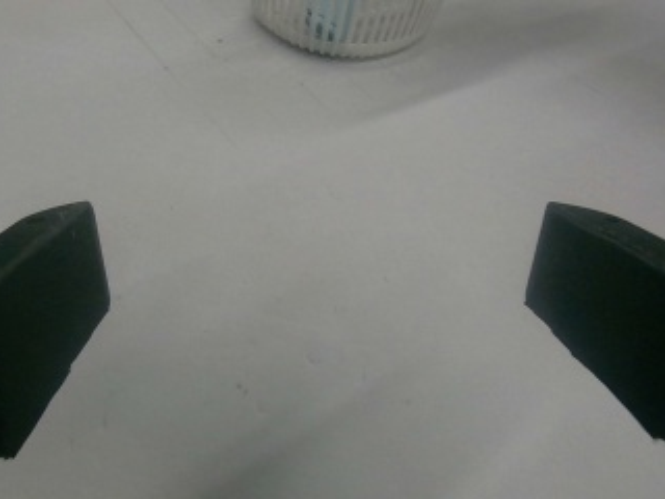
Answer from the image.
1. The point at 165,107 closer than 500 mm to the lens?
yes
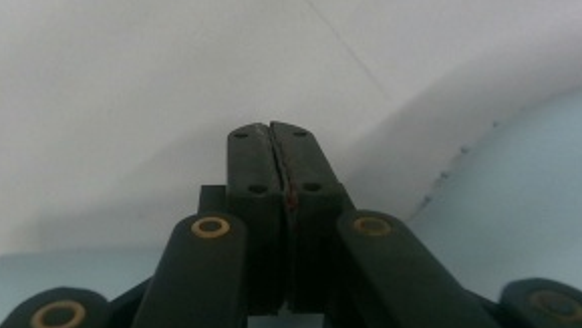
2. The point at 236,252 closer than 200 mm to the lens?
yes
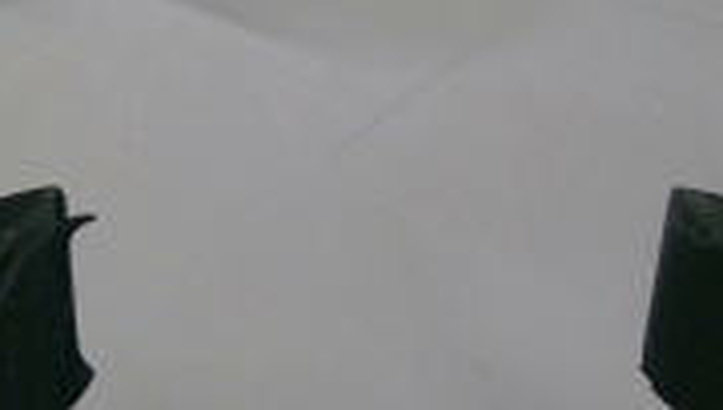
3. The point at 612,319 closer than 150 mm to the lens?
no
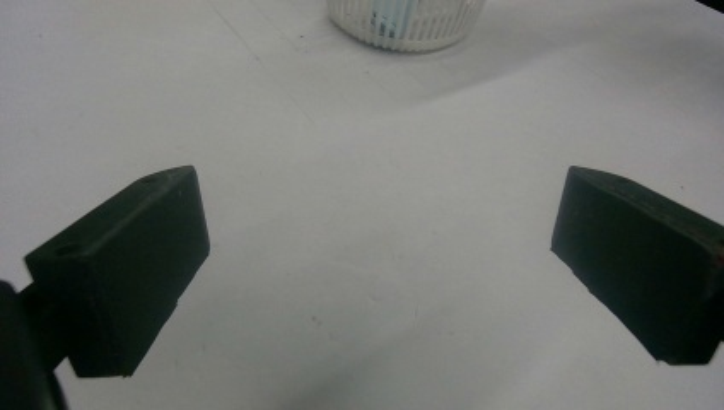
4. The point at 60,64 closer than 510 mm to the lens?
yes
